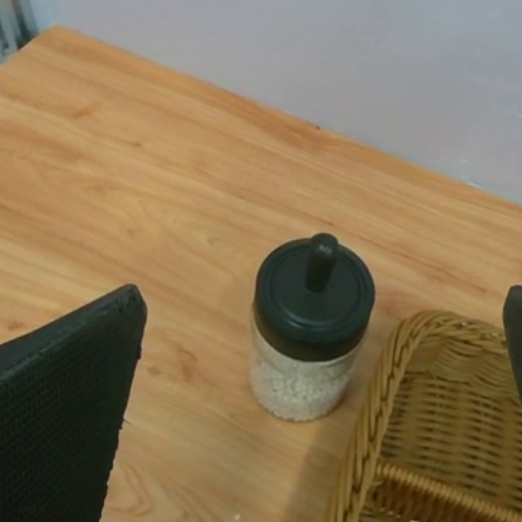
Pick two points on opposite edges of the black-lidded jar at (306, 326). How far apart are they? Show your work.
Physical size ≈ 5.7 cm
Edges: (253, 320), (363, 333)
Size in the image = √((363 - 253)² + (333 - 320)²) = 111 px
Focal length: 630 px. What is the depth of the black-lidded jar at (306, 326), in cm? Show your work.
Distance from the camera = focal length · physical size / size in the image = 630 · 5.7 / 111 = 32.4 cm
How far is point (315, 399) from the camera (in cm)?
36.0
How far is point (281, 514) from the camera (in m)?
0.352
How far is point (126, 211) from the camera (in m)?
0.465
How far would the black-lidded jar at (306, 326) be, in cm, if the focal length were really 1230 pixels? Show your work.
Distance from the camera = focal length · physical size / size in the image = 1230 · 5.7 / 111 = 63.2 cm
